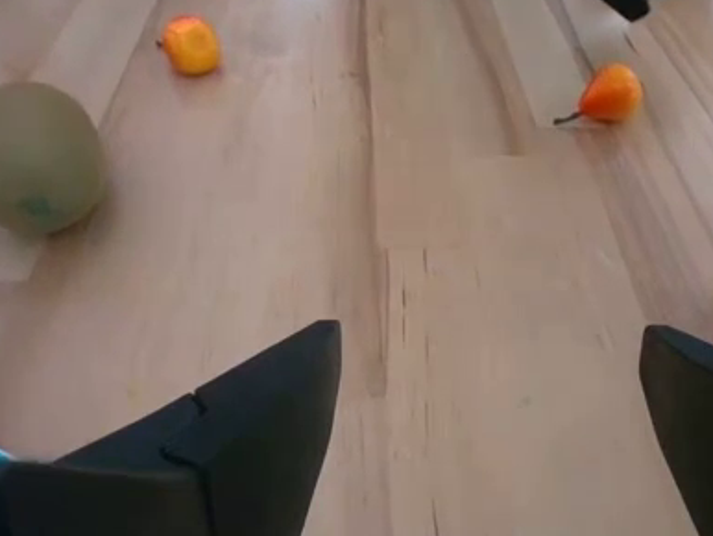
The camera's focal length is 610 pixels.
How far away does the fruit near (23, 145) sit from the point where this was shot? Roughly is fine.
Answer: Roughly 23cm
If I want the jaws centered on the fruit near (23, 145) vertically in the wrist view, how far up or down do I go? Roughly is fine.
Answer: Up by 1cm
Where is the fruit near (23, 145) left-right relative to the gripper fingers, and how far? Roughly is fine.
Answer: Left by 17cm
